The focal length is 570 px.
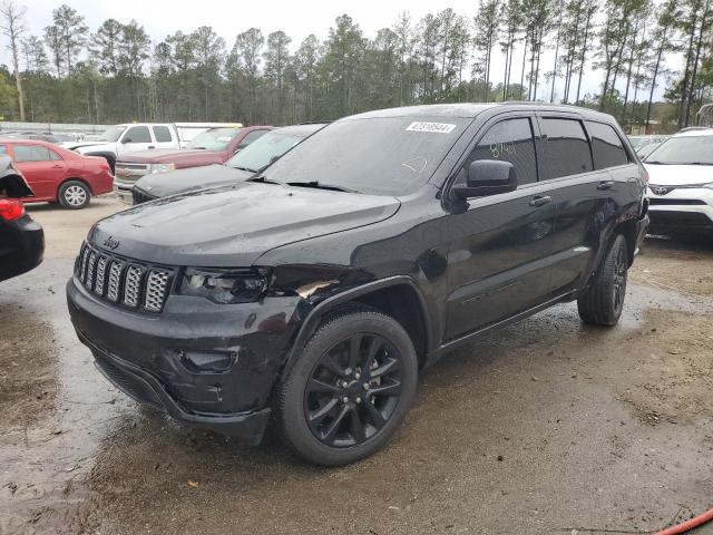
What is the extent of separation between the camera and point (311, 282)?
2.52m

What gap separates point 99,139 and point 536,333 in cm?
1830

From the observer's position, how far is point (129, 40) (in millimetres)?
68688

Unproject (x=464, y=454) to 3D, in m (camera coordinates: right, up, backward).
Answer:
(0.57, -1.00, -3.03)

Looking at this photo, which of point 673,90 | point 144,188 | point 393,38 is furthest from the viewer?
point 393,38

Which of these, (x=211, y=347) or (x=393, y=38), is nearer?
(x=211, y=347)

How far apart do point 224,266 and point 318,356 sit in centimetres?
59

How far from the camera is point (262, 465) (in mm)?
2877

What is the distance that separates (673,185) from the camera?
8219mm

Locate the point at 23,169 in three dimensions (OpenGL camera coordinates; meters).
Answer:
(-6.68, 1.96, -11.37)

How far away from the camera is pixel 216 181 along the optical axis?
717 cm

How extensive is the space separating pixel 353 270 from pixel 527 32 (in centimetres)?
6407

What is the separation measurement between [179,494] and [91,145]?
16.5 m

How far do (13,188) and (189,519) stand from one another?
12.7 feet

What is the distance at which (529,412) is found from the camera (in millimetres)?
3486

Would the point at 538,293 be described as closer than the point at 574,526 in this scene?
No

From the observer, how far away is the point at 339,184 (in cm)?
342

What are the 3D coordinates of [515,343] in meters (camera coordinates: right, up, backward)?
(1.31, -0.63, -4.66)

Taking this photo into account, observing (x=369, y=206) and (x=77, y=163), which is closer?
(x=369, y=206)

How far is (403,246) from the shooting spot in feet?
9.41

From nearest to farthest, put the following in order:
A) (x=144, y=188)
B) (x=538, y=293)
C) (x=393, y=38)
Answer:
(x=538, y=293), (x=144, y=188), (x=393, y=38)

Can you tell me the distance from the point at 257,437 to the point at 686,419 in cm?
261

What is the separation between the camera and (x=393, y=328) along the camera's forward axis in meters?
2.86
